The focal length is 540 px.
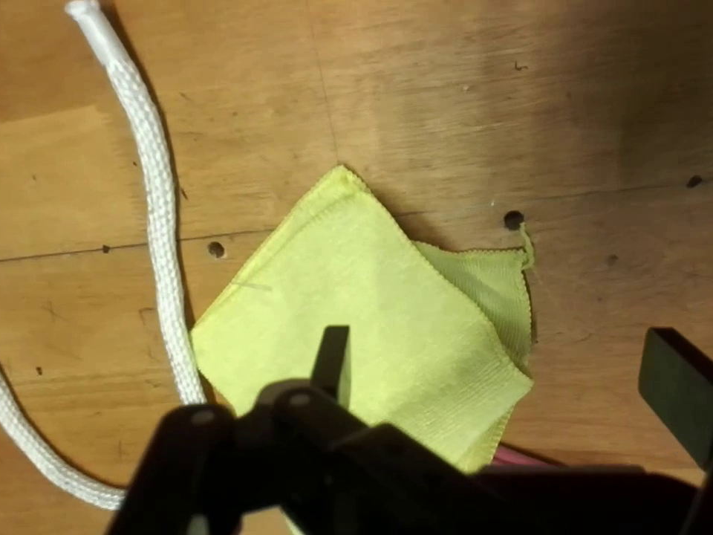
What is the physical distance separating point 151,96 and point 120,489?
276mm

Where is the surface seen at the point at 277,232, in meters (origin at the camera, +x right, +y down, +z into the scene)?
(-0.041, -0.018, 0.288)

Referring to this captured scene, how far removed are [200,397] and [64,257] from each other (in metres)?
0.116

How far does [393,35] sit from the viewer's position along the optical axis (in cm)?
24.1

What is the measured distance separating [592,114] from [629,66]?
0.023 meters

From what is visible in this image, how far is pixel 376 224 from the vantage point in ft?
0.832

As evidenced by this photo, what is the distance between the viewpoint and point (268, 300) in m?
0.295

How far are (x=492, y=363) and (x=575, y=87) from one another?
0.126 meters

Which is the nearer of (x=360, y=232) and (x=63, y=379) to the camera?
(x=360, y=232)

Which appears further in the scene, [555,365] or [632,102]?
[555,365]

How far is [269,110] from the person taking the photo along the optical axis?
26.9 centimetres

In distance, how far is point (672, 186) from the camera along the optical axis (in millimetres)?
230

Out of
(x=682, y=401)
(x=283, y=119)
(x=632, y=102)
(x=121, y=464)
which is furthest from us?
(x=121, y=464)

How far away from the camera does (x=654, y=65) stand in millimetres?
216

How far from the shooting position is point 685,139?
0.222m

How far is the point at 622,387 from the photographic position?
0.882ft

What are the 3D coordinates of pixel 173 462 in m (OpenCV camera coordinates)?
(-0.031, 0.034, 0.096)

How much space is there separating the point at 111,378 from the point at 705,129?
0.361 meters

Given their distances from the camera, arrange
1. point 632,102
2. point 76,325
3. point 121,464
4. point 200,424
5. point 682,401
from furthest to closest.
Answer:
point 121,464 > point 76,325 > point 632,102 > point 682,401 > point 200,424

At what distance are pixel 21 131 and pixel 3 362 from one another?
0.165 metres

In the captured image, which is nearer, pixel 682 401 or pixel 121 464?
pixel 682 401

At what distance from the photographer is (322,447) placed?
3.85 inches

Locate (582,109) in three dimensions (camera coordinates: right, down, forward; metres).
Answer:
(0.098, -0.068, 0.229)
